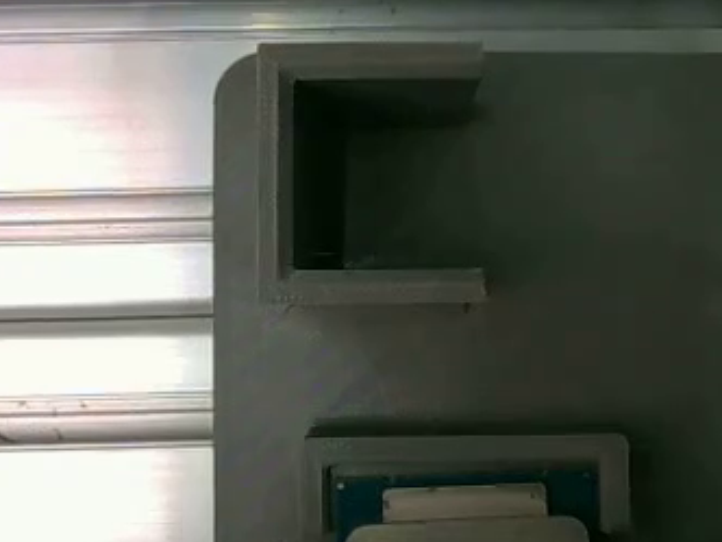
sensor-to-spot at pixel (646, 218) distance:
16.1 cm
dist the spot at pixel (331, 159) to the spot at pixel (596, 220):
5.2 cm
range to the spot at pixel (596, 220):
16.1 cm
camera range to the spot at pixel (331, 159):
15.5 cm
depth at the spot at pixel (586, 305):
16.1 cm
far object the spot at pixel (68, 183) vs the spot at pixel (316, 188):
The spot at pixel (68, 183)
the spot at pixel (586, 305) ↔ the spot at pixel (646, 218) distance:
2.0 cm
